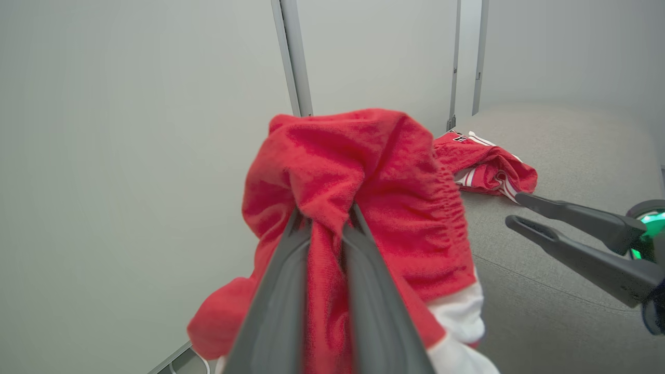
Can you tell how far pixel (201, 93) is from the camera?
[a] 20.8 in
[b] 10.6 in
[a]
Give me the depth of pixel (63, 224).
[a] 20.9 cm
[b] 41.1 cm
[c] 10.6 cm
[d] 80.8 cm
[b]
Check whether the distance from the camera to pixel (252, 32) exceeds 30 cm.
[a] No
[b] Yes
[b]
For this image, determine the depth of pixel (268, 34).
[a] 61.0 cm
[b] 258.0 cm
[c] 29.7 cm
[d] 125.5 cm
[a]
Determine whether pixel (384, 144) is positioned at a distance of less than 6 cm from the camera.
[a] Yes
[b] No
[b]
